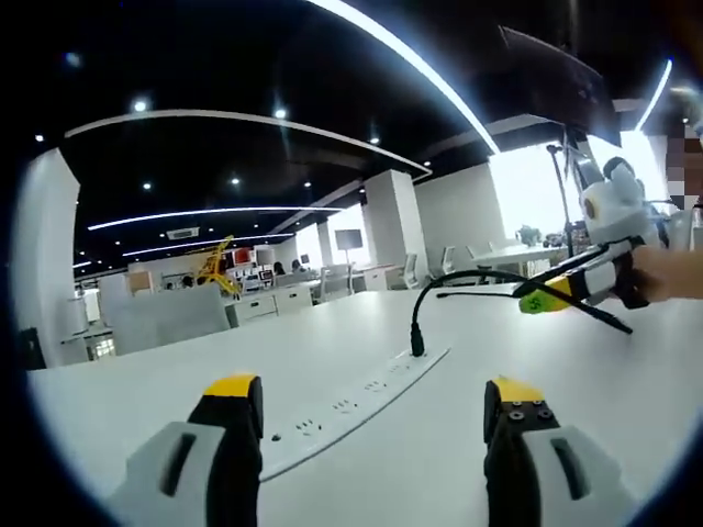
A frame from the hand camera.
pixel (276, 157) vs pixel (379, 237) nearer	pixel (276, 157)
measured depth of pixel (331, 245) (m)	6.19
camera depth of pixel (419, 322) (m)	0.46
